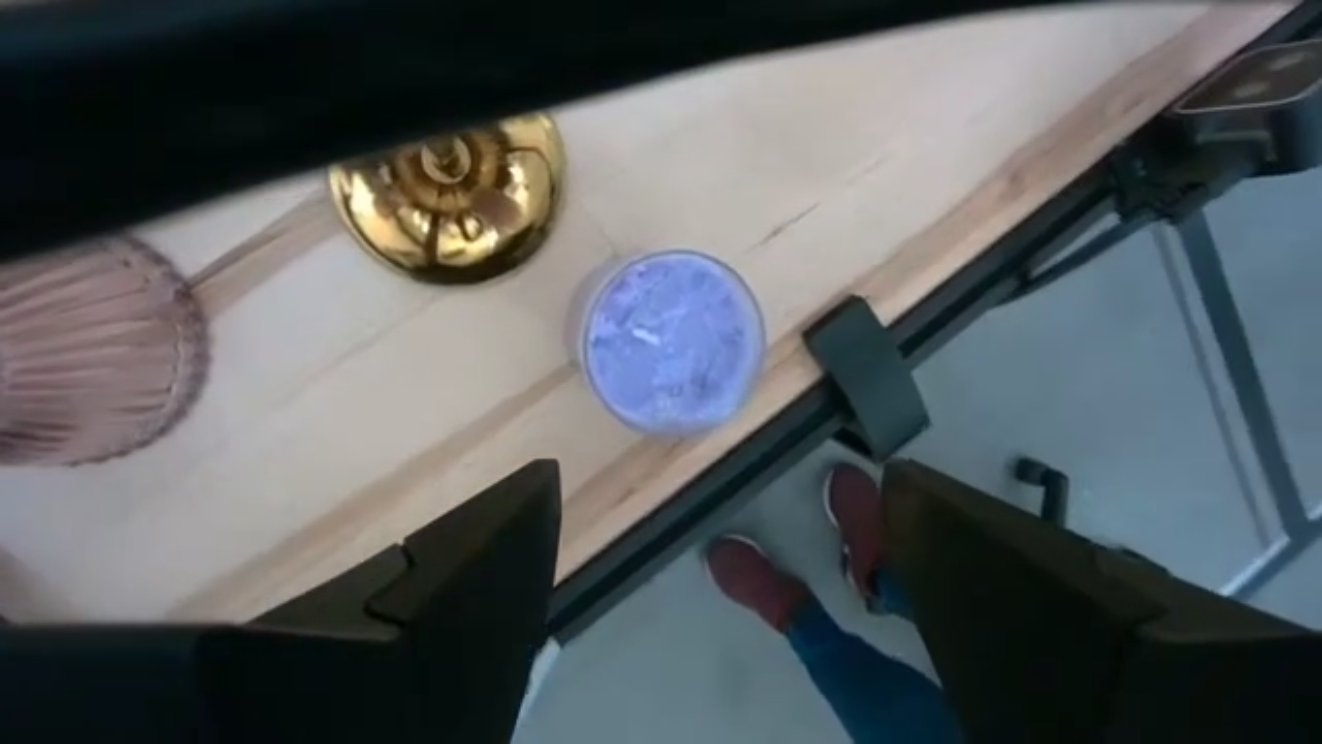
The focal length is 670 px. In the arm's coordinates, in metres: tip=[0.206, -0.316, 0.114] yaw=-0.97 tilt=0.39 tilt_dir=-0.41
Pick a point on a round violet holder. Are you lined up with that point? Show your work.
Round violet holder: at (668, 342)
Where the gripper would land: (605, 407)
Error right in the image ≈ 0.017 m
Error up in the image ≈ 0.018 m
Image right, in the arm's axes = (cos(yaw), sin(yaw)) = (cos(-0.97), sin(-0.97)) = (0.565, -0.825)
Image up, in the arm's axes = (-sin(yaw), cos(yaw)) = (0.825, 0.565)
Move = error right × image right + error up × image up = 0.017 × (0.565, -0.825) + 0.018 × (0.825, 0.565) = (0.024, -0.004) m
Goal = tip + move = (0.206, -0.316) + (0.024, -0.004) = (0.230, -0.320) m
Length of the move = √(0.024² + (-0.004)²) = 0.024 m
Lined up (within 0.02 m)? 0.024 ≥ 0.02, so no
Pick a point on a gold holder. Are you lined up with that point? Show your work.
Gold holder: at (447, 203)
Where the gripper would land: (605, 407)
Error right in the image ≈ -0.039 m
Error up in the image ≈ 0.057 m
Image right, in the arm's axes = (cos(yaw), sin(yaw)) = (cos(-0.97), sin(-0.97)) = (0.565, -0.825)
Image up, in the arm's axes = (-sin(yaw), cos(yaw)) = (0.825, 0.565)
Move = error right × image right + error up × image up = -0.039 × (0.565, -0.825) + 0.057 × (0.825, 0.565) = (0.025, 0.064) m
Goal = tip + move = (0.206, -0.316) + (0.025, 0.064) = (0.231, -0.252) m
Length of the move = √(0.025² + 0.064²) = 0.069 m
Lined up (within 0.02 m)? 0.069 ≥ 0.02, so no
